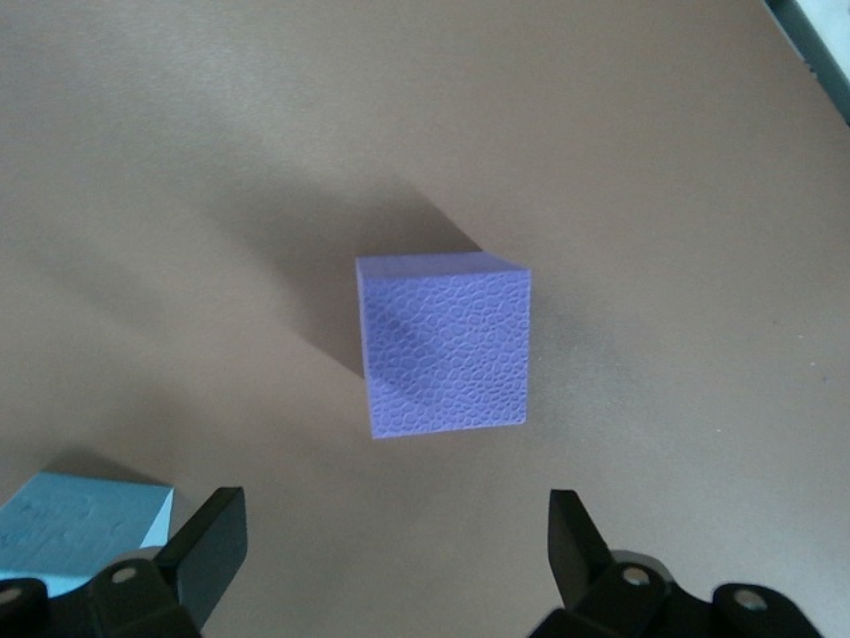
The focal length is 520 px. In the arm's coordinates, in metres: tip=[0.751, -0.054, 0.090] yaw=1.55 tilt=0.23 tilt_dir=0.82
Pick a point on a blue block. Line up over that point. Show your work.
Blue block: pixel (67, 525)
Spot straight below the gripper: (375, 406)
Offset right in the image ≈ -0.128 m
Offset up in the image ≈ -0.026 m
Image right, in the arm's axes = (cos(yaw), sin(yaw)) = (cos(1.55), sin(1.55)) = (0.021, 1.000)
Image up, in the arm's axes = (-sin(yaw), cos(yaw)) = (-1.000, 0.021)
Move = offset right * image right + offset up * image up = -0.128 * (0.021, 1.000) + (-0.026) * (-1.000, 0.021) = (0.023, -0.129) m
Goal = tip + move = (0.751, -0.054) + (0.023, -0.129) = (0.774, -0.183) m
Distance to move = sqrt(0.023^2 + (-0.129)^2) = 0.131 m
Lined up to begin with (within 0.02 m)? 0.131 >= 0.02, so no
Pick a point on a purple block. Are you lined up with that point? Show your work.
Purple block: pixel (444, 318)
Spot straight below the gripper: (375, 406)
Offset right in the image ≈ 0.023 m
Offset up in the image ≈ 0.057 m
Image right, in the arm's axes = (cos(yaw), sin(yaw)) = (cos(1.55), sin(1.55)) = (0.021, 1.000)
Image up, in the arm's axes = (-sin(yaw), cos(yaw)) = (-1.000, 0.021)
Move = offset right * image right + offset up * image up = 0.023 * (0.021, 1.000) + 0.057 * (-1.000, 0.021) = (-0.057, 0.024) m
Goal = tip + move = (0.751, -0.054) + (-0.057, 0.024) = (0.694, -0.030) m
Distance to move = sqrt((-0.057)^2 + 0.024^2) = 0.062 m
Lined up (within 0.02 m)? 0.062 >= 0.02, so no
